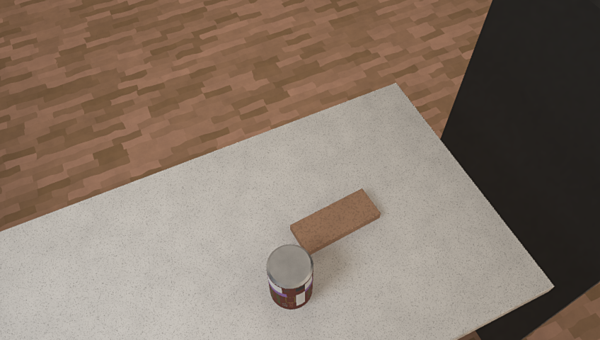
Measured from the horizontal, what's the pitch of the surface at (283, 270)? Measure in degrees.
0°.
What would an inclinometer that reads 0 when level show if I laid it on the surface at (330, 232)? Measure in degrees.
0°.
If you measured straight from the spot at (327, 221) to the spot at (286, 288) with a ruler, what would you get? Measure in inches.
7.6 inches.
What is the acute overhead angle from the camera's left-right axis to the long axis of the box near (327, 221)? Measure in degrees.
30°.
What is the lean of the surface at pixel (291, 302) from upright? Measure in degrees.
0°.
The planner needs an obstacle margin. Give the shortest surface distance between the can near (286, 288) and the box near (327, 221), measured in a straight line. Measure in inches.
1.2 inches.
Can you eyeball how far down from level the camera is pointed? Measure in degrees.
57°.
